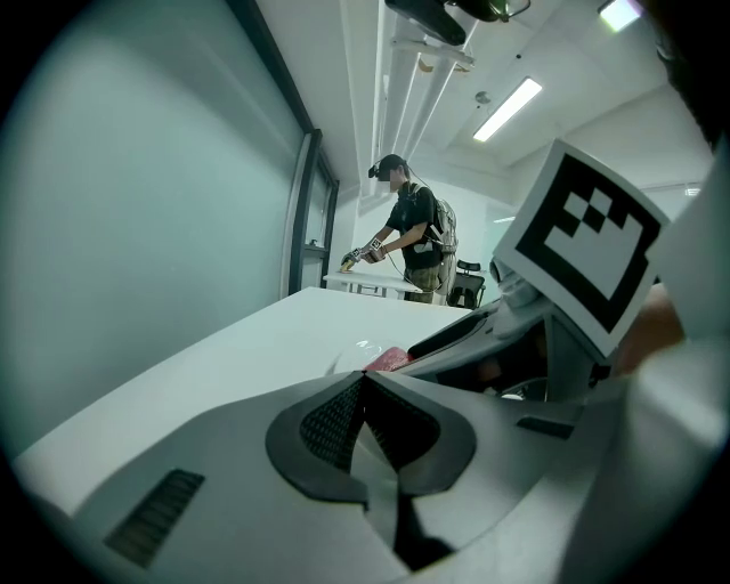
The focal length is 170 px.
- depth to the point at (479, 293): 103.6 inches.
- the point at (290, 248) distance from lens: 44.1 inches.
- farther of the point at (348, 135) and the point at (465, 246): The point at (465, 246).
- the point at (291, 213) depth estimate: 41.4 inches.
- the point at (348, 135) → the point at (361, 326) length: 54.1 inches.
